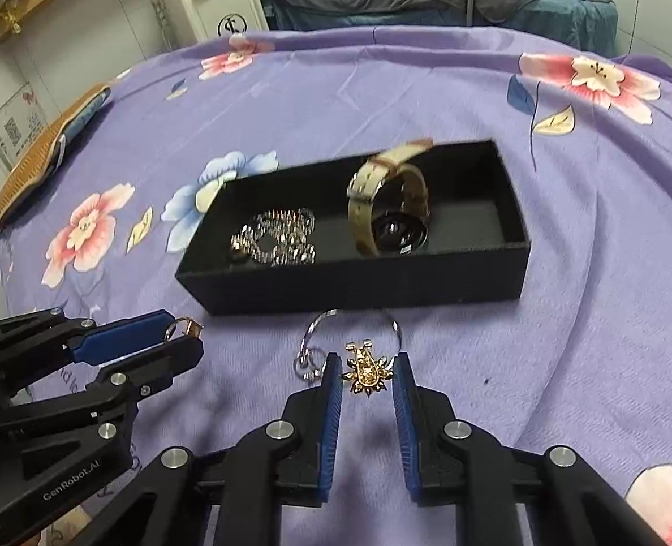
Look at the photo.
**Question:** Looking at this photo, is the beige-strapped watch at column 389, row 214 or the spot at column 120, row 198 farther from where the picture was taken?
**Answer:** Checking the beige-strapped watch at column 389, row 214 against the spot at column 120, row 198, the farther from the camera turns out to be the spot at column 120, row 198.

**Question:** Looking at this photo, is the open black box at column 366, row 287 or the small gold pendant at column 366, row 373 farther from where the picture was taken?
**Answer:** Checking the open black box at column 366, row 287 against the small gold pendant at column 366, row 373, the farther from the camera turns out to be the open black box.

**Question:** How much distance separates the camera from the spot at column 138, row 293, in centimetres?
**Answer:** The depth of the spot at column 138, row 293 is 25.6 centimetres.

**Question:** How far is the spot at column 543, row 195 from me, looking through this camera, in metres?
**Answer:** The camera sees the spot at column 543, row 195 at a depth of 0.195 metres.

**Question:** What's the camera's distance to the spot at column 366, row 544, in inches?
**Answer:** The spot at column 366, row 544 is at a depth of 4.5 inches.

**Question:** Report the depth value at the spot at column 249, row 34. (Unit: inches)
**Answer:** In this image, the depth of the spot at column 249, row 34 is roughly 21.2 inches.

